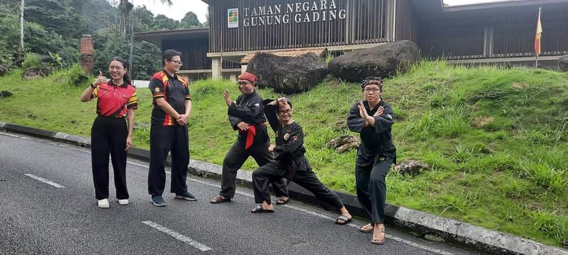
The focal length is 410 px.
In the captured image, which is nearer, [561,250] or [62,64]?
[561,250]

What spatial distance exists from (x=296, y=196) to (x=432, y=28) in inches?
580

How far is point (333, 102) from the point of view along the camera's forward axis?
10.2 m

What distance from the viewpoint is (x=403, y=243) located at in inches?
167

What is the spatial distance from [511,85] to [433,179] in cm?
351

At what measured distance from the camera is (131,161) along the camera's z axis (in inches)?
331

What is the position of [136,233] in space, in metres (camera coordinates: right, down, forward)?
(-1.47, 1.06, 4.11)

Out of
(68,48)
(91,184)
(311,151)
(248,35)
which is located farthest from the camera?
(68,48)

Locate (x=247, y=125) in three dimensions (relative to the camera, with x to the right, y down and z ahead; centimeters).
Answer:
(-46, -3, 525)

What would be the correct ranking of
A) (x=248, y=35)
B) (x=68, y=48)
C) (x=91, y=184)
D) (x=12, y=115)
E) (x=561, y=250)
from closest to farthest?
1. (x=561, y=250)
2. (x=91, y=184)
3. (x=12, y=115)
4. (x=248, y=35)
5. (x=68, y=48)

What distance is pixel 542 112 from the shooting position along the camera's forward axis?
6.94 meters

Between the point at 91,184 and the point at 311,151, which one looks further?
the point at 311,151

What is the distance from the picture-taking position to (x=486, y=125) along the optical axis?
7031mm

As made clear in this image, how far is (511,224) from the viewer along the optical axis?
4.37 meters

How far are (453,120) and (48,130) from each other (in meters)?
10.2

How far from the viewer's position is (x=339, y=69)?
11.4 m

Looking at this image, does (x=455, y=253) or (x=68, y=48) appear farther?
(x=68, y=48)

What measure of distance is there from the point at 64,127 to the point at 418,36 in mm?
14443

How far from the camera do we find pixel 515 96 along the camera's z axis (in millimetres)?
7535

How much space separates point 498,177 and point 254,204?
3.27 m

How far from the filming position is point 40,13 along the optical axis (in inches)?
1238

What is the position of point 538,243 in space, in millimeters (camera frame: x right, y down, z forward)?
(2425, 1113, 3924)

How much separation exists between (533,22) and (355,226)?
1504 centimetres
